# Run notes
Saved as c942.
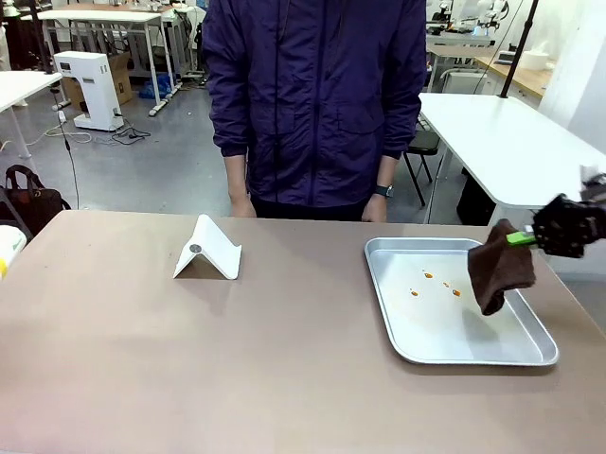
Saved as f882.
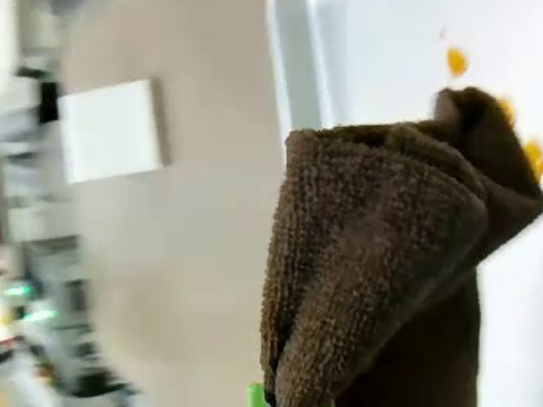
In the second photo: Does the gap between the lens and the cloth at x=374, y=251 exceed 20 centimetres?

No

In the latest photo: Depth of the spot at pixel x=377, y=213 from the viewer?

11.8 centimetres

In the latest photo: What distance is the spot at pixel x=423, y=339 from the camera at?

14.4 centimetres

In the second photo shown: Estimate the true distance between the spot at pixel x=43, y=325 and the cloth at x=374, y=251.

229.3 centimetres

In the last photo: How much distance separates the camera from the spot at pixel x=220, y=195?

55.3 centimetres

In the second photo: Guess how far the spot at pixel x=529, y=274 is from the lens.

27.6 centimetres

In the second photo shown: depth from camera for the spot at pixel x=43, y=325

215.8 centimetres

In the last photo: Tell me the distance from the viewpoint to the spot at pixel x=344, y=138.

12.2 centimetres

